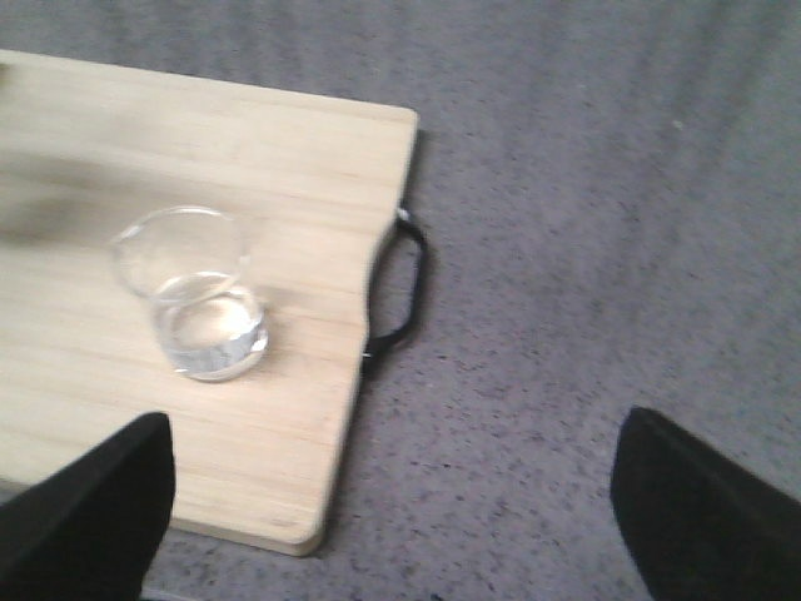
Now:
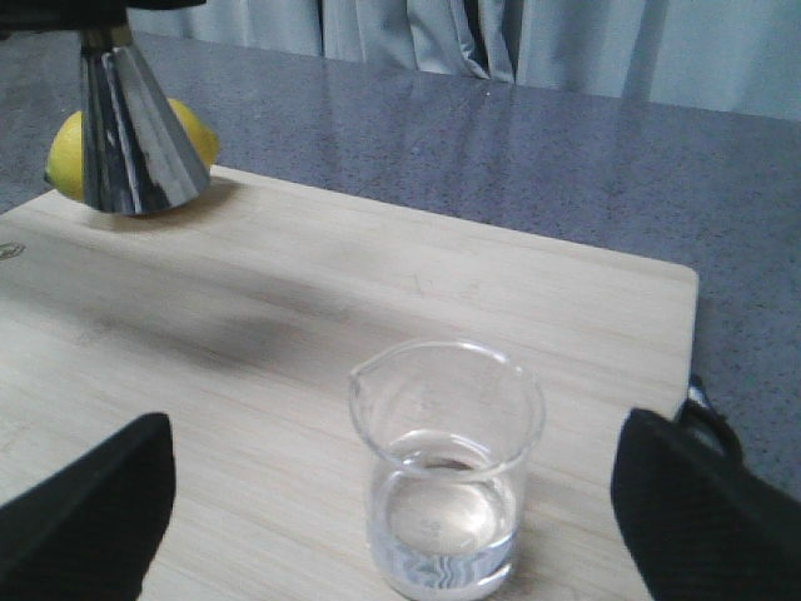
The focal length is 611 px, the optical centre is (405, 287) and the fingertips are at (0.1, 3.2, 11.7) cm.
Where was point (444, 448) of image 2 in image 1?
[200, 283]
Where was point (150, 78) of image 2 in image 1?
out of view
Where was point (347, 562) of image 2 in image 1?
[152, 367]
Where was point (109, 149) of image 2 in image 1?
out of view
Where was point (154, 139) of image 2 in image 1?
out of view
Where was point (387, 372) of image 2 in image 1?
[140, 237]
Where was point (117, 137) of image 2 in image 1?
out of view
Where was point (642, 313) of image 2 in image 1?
[370, 154]
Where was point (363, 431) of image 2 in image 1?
[131, 285]
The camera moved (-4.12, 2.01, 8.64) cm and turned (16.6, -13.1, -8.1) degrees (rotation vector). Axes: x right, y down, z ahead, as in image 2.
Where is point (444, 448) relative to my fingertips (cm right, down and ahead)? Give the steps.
Match in image 1: (200, 283)
Lens distortion: small
Corrected for the turn = (200, 283) rotated by (-16.6, 13.1, 8.1) degrees = (333, 441)
Shift in x = 333 − 444 = -111 px
Pixels from centre = 333 − 405 = -72 px
Depth = (focal length × move right − pixels from centre × move ahead) ÷ shift = (611 × (-4.12) − (-72) × 8.64) ÷ (-111) = (-2517.32 − (-622.08)) ÷ (-111) = -1895.24 ÷ (-111) = 17.1 cm
Right of the camera = (x − centre x) × depth ÷ focal length = (444 − 405) × 17.1 ÷ 611 = 1.1 cm
Down from the camera = (y − centre y) × depth ÷ focal length = (448 − 287) × 17.1 ÷ 611 = 4.5 cm
Offset = (right, down, depth) − fingertips = (1.1, 4.5, 17.1) − (0.1, 3.2, 11.7) = (1.0, 1.3, 5.4) cm
Between the fingers? no
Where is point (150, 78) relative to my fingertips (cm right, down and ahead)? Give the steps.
Match in image 1: out of view, so can't triangulate
Depth by eye ≈ 26.1 cm
Right of the camera ≈ -10.7 cm
Down from the camera ≈ -8.8 cm
Offset = (right, down, depth) − fingertips = (-10.7, -8.8, 26.1) − (0.1, 3.2, 11.7) = (-10.8, -12.0, 14.4) cm
Between the fingers? no
